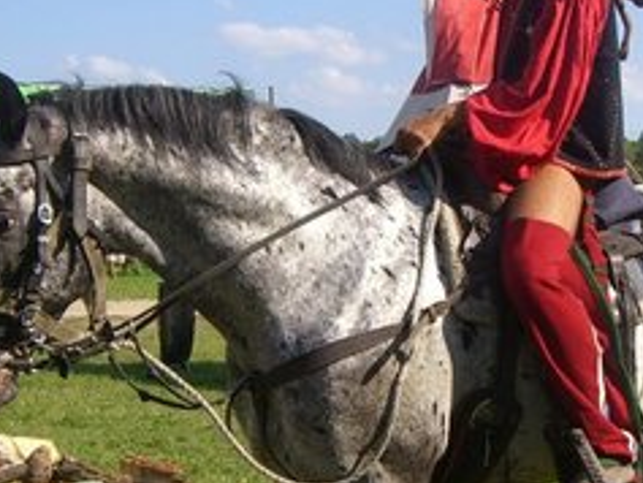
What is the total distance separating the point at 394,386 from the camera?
3879mm

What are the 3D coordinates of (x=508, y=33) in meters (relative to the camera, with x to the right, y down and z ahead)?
(0.59, -0.66, 4.32)

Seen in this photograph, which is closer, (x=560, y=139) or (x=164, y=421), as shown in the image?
(x=560, y=139)

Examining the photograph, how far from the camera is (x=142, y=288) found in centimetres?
2894

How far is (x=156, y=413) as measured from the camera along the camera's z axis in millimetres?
13170

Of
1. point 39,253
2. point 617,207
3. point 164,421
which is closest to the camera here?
point 39,253

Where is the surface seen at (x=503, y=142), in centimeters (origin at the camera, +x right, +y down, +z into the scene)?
(54, -29, 406)

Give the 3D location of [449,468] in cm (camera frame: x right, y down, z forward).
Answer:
(39, 69, 419)

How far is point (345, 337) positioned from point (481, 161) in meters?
0.70

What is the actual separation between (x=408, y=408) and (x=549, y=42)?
1.16m

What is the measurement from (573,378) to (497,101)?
861 mm

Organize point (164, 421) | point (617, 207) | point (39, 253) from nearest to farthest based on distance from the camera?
point (39, 253)
point (617, 207)
point (164, 421)

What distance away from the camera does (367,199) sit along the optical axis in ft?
13.4

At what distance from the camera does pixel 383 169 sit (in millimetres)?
4216

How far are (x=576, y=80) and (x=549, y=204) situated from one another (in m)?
0.39

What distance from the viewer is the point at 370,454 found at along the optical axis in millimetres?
3884

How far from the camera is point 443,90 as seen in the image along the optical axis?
12.0 meters

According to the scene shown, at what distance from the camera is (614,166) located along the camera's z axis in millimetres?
4478

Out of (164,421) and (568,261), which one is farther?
(164,421)

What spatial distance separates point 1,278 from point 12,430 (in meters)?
8.83

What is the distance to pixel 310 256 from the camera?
3.96 m

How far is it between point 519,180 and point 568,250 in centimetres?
27

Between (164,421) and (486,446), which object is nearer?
(486,446)
